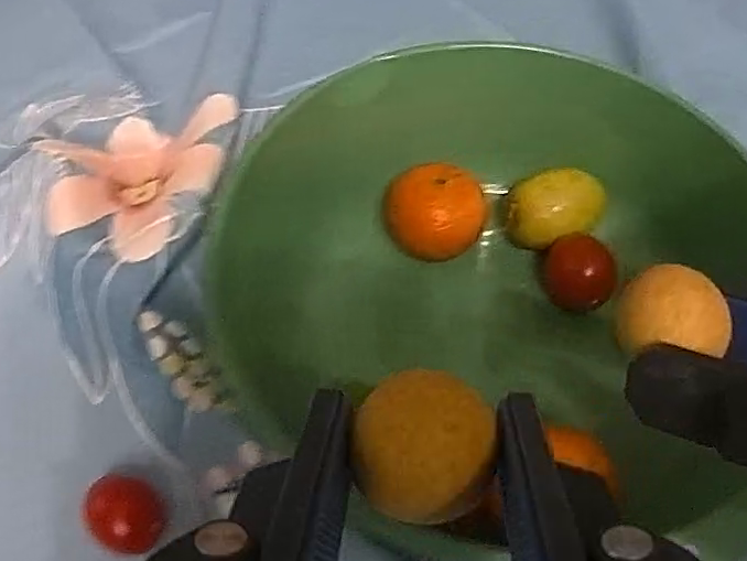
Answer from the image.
1. how long is the yellow-green fruit at <550, 206> actually, not in the image
[centimeters] Leave out the unit.
4.6
2. Before I do anything, I need to know how wide the yellow-green fruit at <550, 206> is. [centimeters] Leave out the unit.
2.9
3. Before I do anything, I need to know how wide the red fruit at <574, 266> is. [centimeters] Leave out the unit.
3.1
